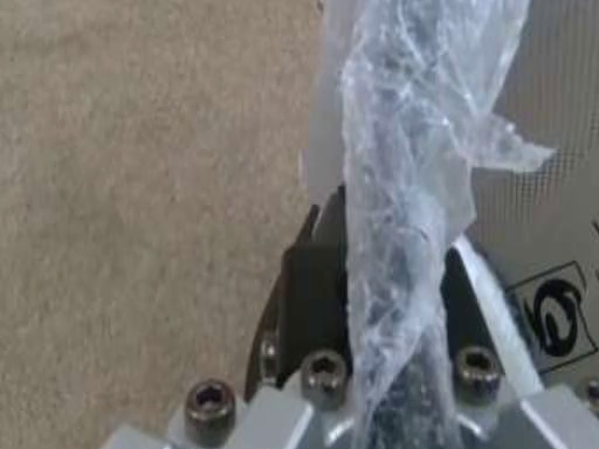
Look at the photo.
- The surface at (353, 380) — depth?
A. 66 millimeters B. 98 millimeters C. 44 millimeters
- B
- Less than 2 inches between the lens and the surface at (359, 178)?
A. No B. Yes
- A
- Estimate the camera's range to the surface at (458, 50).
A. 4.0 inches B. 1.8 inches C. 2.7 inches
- A
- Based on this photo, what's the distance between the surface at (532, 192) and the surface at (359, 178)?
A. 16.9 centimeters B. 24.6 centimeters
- A
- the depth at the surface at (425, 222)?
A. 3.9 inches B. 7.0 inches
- A
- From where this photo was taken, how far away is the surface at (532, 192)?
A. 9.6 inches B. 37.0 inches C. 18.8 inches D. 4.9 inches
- A
